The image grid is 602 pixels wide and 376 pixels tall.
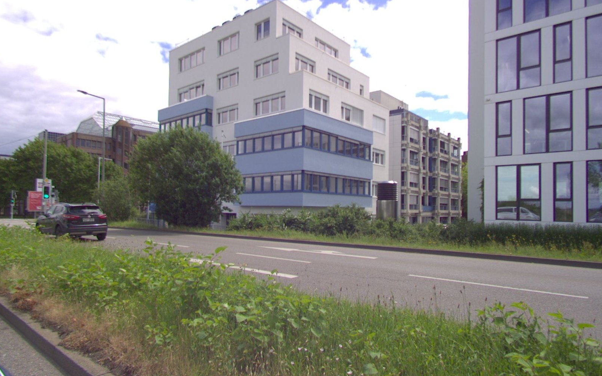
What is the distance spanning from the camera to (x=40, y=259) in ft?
22.0

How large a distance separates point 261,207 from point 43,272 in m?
29.0

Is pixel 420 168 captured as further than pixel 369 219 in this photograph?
Yes

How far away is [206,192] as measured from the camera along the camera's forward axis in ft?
71.1

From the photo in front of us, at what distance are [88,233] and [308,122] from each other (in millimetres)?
20660

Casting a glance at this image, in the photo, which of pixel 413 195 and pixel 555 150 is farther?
pixel 413 195

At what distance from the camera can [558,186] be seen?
19.2 m

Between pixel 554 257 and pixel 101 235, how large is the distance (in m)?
15.0

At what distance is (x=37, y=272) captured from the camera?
6199mm

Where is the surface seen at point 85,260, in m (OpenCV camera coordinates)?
(-3.77, 1.23, 6.46)

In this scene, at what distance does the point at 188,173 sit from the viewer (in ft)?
65.6

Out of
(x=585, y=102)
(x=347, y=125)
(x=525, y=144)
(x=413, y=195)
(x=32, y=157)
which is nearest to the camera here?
(x=585, y=102)

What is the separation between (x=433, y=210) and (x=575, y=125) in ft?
168

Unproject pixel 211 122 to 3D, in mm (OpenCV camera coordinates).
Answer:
(-9811, -6983, 40709)

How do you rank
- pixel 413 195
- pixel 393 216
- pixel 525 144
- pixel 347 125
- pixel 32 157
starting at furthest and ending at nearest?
pixel 32 157, pixel 413 195, pixel 347 125, pixel 393 216, pixel 525 144

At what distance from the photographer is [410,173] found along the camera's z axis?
59.6 m

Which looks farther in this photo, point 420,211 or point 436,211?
point 436,211

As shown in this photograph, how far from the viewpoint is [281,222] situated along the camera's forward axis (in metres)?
24.0

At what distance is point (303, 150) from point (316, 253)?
66.4ft

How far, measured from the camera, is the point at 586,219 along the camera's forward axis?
18147 millimetres

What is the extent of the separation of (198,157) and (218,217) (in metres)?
3.49

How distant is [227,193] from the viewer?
21.7 metres

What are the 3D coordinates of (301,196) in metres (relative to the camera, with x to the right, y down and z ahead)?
(0.04, 0.70, 30.76)
